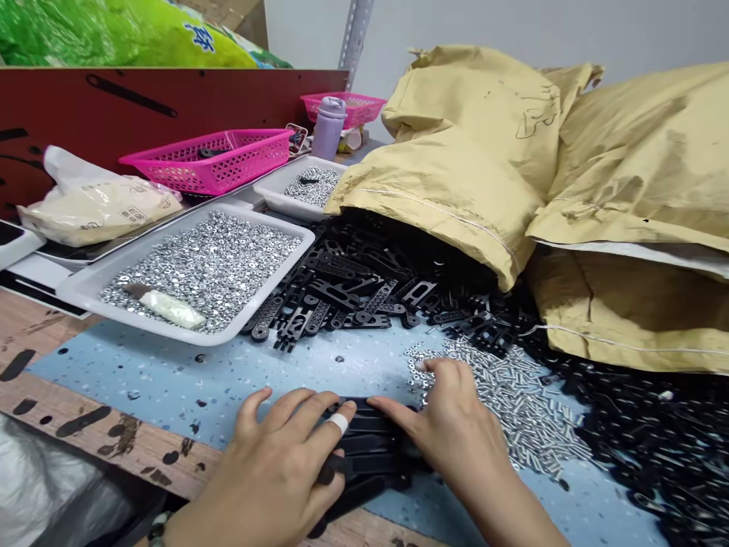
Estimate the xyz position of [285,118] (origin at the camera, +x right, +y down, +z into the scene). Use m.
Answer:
(-0.228, -0.589, 0.663)

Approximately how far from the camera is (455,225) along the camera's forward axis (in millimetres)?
313

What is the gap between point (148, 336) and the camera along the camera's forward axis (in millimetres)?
243

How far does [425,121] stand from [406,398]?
1.886 ft

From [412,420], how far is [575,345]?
289 mm

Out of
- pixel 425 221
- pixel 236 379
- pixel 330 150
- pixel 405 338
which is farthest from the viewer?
pixel 330 150

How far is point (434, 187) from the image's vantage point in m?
0.326

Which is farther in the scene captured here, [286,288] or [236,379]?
[286,288]

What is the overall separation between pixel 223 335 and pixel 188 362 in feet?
0.258

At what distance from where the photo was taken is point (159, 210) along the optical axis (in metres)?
0.298

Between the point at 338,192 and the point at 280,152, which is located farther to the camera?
the point at 280,152

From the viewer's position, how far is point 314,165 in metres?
0.557

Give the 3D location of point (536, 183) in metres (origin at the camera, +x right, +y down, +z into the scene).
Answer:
(0.325, -0.230, 0.499)

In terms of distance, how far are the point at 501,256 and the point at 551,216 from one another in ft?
0.297

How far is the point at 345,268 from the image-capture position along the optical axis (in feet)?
1.055

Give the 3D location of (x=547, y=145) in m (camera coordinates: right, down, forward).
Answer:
(0.335, -0.316, 0.485)

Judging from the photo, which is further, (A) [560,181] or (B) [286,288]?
(A) [560,181]

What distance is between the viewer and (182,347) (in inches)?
9.76

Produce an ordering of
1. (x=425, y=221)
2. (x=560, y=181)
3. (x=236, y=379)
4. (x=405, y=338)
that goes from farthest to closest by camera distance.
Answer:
1. (x=560, y=181)
2. (x=405, y=338)
3. (x=425, y=221)
4. (x=236, y=379)

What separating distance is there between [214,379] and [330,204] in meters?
0.343

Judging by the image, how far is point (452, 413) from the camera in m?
0.211

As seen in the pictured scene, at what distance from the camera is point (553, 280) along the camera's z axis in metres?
0.433

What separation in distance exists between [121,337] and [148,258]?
122mm
